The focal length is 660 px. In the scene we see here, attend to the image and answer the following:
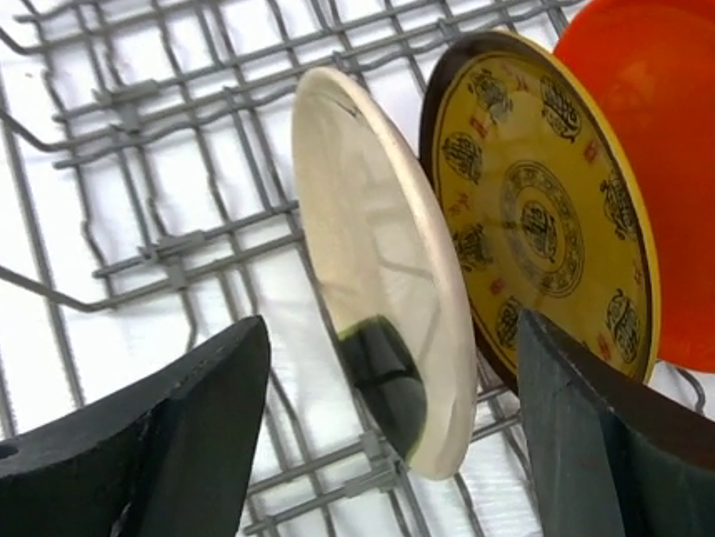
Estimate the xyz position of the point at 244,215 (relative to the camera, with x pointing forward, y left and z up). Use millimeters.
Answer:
(321, 54, 25)

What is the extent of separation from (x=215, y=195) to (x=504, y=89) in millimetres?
149

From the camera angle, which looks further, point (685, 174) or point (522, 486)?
point (522, 486)

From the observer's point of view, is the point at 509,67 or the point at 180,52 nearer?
the point at 509,67

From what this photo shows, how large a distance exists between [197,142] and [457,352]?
201 mm

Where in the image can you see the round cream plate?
(379,255)

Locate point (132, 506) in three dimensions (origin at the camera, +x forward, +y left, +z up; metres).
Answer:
(0.082, 0.027, -0.029)

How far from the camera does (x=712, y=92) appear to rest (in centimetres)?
21.3

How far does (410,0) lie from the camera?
34.5 centimetres

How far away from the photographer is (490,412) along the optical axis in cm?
29.5

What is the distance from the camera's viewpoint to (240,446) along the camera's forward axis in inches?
5.03

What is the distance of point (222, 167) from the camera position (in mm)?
327

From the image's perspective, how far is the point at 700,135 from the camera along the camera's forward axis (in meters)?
0.223

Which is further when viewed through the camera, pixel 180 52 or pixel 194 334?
pixel 180 52

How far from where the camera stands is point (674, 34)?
21.7 centimetres

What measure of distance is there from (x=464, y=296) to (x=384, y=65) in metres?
0.197

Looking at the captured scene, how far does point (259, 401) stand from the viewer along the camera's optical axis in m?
0.143
